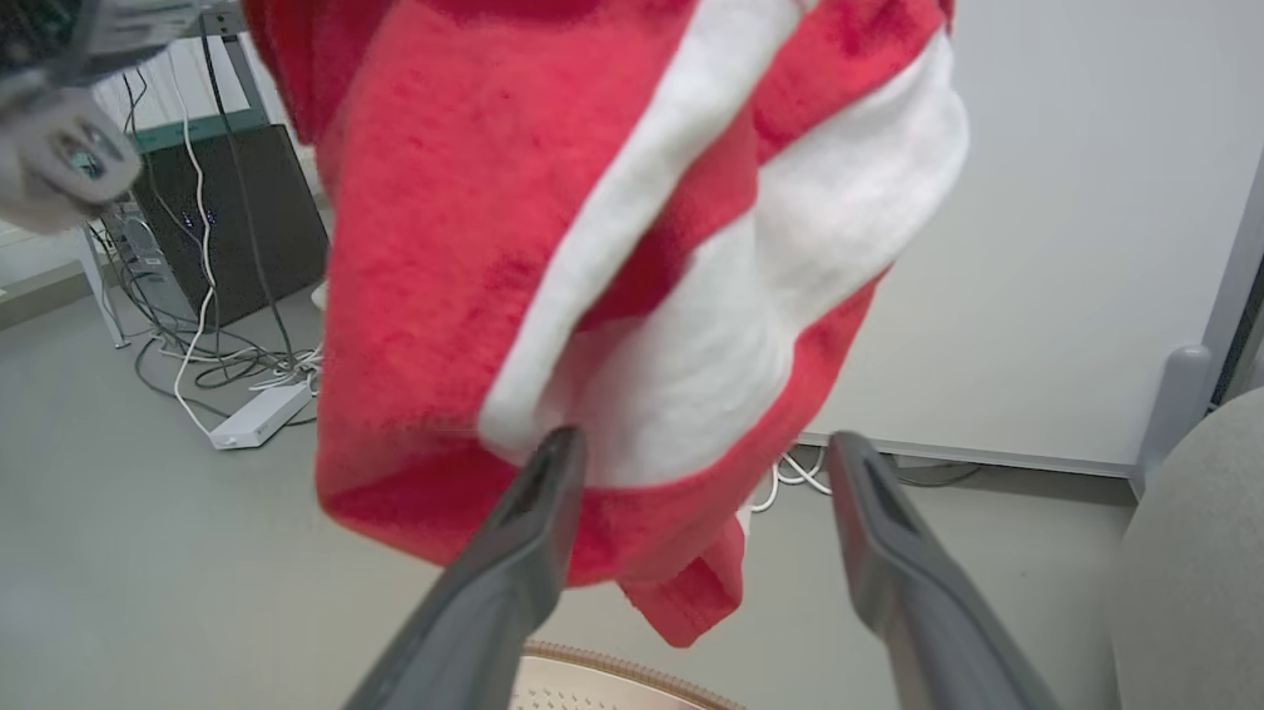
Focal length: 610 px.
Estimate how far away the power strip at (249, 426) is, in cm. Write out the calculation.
Real span ≈ 20.1 cm
Opposite edges: (220, 450), (305, 384)
Apparent span = sqrt((305 - 220)^2 + (450 - 384)^2) = 108 px
Distance = focal length * real span / apparent span = 610 * 20.1 / 108 = 113.5 cm
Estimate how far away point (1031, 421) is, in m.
0.736
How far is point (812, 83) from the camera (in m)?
0.090
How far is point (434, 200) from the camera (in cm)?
7.7
